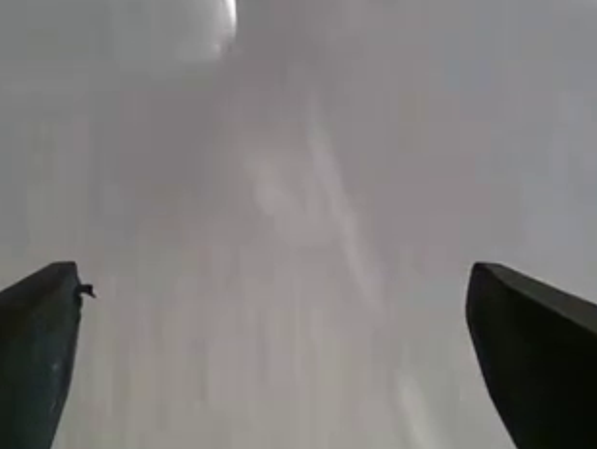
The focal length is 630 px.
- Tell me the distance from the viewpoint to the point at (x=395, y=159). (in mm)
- 289 millimeters
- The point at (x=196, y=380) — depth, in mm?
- 230 millimeters
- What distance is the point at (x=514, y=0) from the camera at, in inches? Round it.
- 14 inches
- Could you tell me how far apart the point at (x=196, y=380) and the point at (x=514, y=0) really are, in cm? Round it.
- 27 centimeters
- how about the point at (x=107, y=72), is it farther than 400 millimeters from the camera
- No
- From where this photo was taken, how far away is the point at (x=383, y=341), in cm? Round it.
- 25 centimeters
